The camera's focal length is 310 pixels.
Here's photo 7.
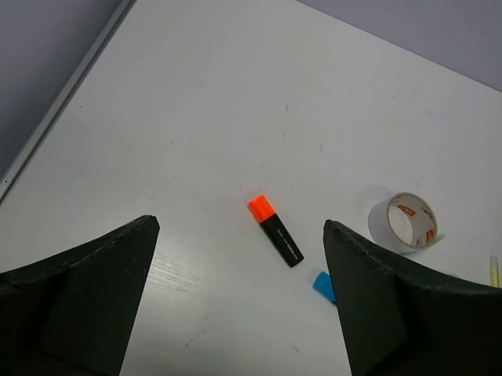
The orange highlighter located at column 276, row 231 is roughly 3cm across.
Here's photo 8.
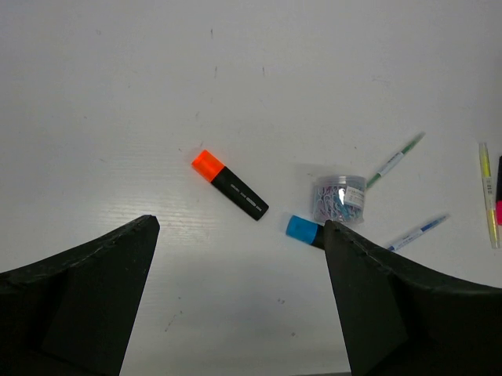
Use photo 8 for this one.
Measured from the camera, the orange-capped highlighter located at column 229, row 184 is 36cm away.
